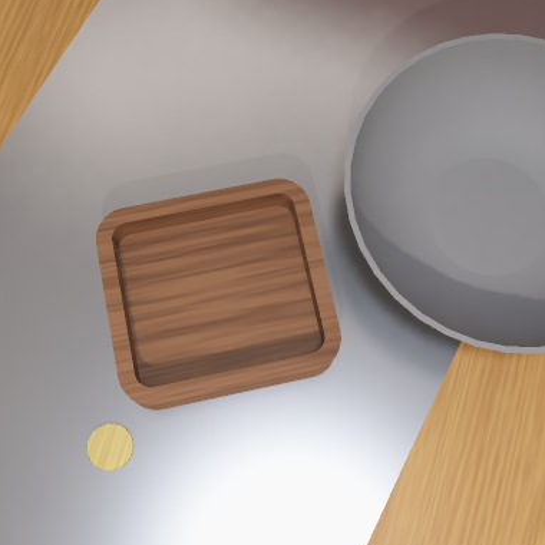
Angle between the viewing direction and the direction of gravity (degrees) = 15
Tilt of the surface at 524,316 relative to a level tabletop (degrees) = 42
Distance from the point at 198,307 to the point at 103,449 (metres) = 0.08
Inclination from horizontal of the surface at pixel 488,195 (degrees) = 0
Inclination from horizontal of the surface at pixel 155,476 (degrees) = 0
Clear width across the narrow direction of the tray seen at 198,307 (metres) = 0.08
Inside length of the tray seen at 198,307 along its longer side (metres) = 0.09
